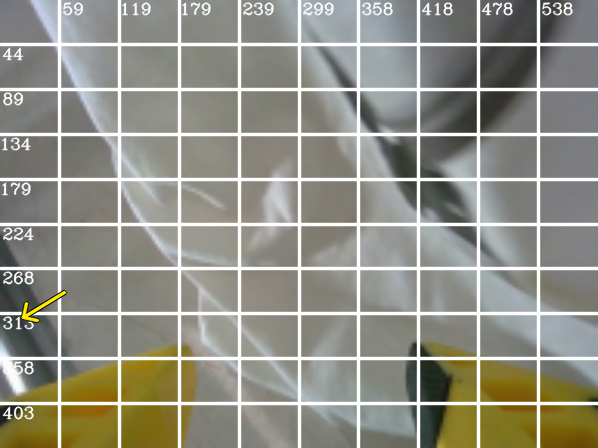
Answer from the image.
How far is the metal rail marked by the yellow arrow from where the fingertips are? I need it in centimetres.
22.6 cm.
